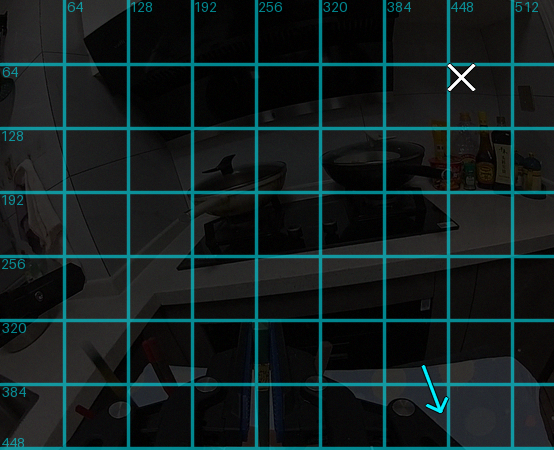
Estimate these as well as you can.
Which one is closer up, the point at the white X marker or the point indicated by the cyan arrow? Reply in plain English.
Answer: It looks like the point indicated by the cyan arrow is nearer.
